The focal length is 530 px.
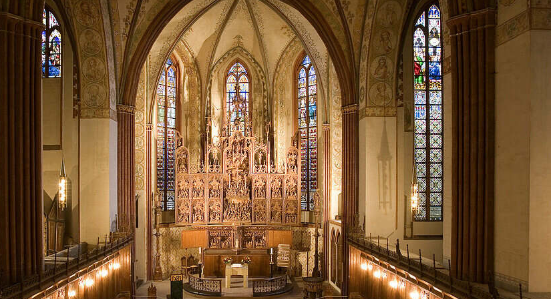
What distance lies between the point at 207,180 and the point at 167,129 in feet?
12.8

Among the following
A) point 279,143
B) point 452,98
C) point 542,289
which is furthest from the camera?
point 279,143

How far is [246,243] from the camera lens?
26.3 metres

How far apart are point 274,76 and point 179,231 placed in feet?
32.2

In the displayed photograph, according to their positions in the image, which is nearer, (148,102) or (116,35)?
(116,35)

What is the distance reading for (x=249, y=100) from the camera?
29.6 m

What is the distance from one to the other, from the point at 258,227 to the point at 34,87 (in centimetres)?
1634

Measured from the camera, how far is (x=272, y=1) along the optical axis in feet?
79.6

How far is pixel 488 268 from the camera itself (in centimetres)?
1114

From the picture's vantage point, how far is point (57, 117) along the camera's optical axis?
64.8 ft

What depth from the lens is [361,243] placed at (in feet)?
60.1

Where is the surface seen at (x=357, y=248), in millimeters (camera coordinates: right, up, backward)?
(2864, -3476, -18711)

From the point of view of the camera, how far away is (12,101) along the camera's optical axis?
1086 cm

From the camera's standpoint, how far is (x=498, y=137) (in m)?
11.1

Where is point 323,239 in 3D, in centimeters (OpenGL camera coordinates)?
(227, -430, -2526)

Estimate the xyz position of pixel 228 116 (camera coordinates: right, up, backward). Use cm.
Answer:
(-263, 183, -2911)

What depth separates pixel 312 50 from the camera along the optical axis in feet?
81.8

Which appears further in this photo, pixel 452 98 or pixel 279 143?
pixel 279 143

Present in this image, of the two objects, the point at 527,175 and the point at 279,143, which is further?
the point at 279,143

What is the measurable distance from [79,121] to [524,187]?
50.1 feet

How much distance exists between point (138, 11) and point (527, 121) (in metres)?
14.6

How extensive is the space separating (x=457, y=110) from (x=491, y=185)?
179cm

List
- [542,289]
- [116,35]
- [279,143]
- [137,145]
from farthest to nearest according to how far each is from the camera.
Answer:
[279,143] > [137,145] > [116,35] > [542,289]
